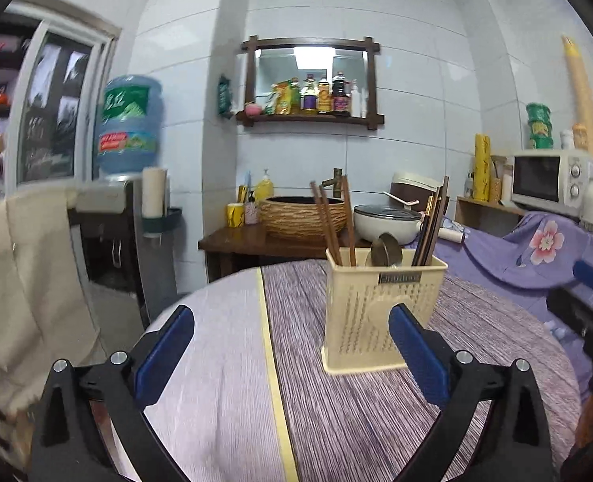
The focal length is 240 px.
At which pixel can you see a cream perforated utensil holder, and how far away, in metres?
(382, 308), 0.253 metres

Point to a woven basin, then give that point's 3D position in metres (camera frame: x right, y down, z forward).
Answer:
(303, 217), at (0.024, -0.082, 0.858)

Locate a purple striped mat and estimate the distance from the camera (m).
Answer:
(370, 395), 0.241 m

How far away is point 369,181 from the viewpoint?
3.997ft

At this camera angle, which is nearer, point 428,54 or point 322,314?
point 322,314

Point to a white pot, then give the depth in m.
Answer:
(386, 225), 0.825 m

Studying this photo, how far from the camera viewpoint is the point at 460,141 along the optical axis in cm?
110.0

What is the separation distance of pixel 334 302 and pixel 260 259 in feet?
2.498

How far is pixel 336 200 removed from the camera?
108.9 cm

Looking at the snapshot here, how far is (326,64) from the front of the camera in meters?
1.075

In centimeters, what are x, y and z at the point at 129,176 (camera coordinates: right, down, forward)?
(-58.6, -22.4, 69.0)

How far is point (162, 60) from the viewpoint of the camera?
750 mm

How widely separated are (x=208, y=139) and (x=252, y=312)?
2.508 feet

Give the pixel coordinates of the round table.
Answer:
[220,375]

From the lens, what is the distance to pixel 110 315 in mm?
764

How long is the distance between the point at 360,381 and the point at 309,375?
67 millimetres

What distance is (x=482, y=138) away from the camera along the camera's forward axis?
920mm

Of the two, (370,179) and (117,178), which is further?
(370,179)

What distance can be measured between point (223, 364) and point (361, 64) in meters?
1.453

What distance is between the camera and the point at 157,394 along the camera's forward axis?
0.063m

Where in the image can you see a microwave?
(548,178)

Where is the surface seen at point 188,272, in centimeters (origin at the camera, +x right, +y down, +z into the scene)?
(-47.4, 13.8, 99.0)
